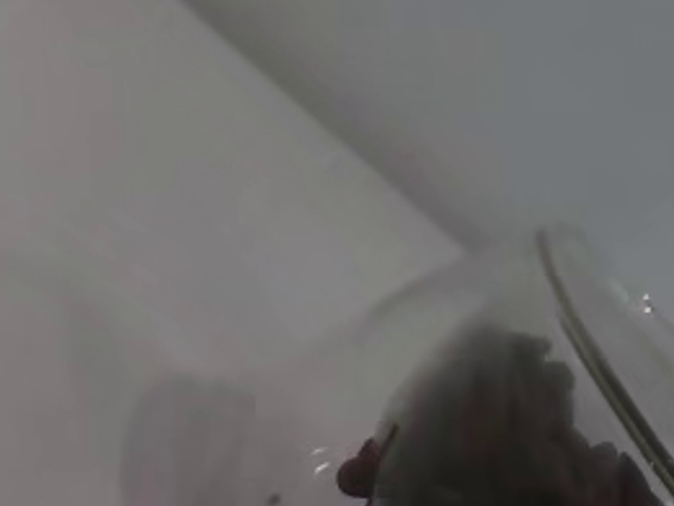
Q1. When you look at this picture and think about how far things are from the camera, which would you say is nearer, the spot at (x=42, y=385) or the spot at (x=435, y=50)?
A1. the spot at (x=42, y=385)

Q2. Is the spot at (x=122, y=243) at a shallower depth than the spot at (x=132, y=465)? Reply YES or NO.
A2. NO

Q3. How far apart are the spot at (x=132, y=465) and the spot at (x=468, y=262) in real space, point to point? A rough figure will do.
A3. approx. 13 in

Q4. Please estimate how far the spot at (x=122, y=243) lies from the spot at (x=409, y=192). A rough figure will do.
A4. approx. 10 in

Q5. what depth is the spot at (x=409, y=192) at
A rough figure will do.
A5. approx. 23 in

